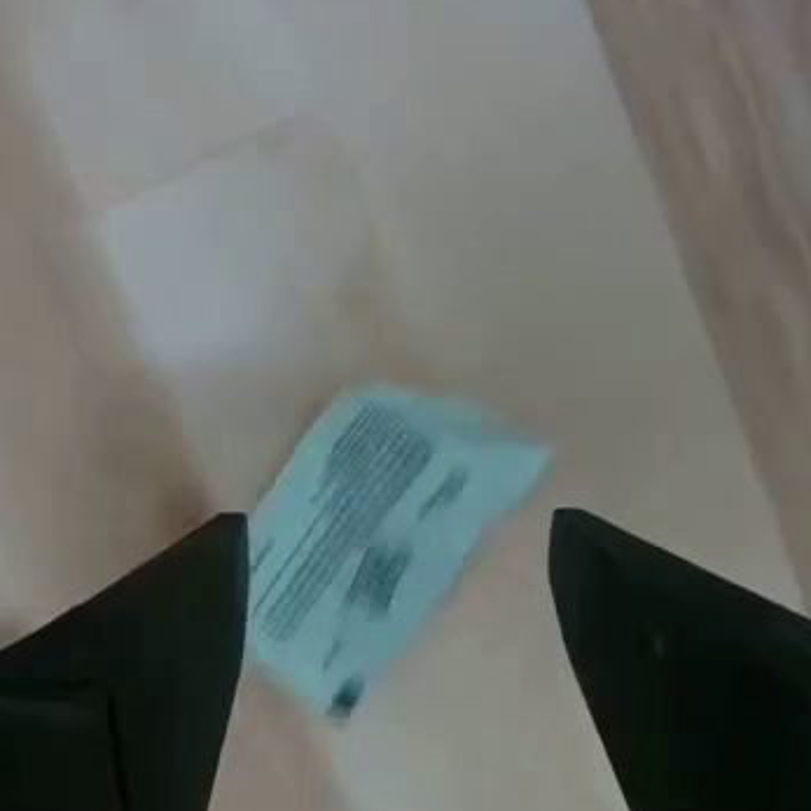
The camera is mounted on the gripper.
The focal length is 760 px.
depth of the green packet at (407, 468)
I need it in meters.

Seen from the camera, the green packet at (407, 468) lies at a depth of 0.123 m.

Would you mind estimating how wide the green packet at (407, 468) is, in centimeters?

Measured across, the green packet at (407, 468) comes to 3.3 cm.

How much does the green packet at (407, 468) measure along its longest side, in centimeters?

The overall length of the green packet at (407, 468) works out to 5.6 cm.

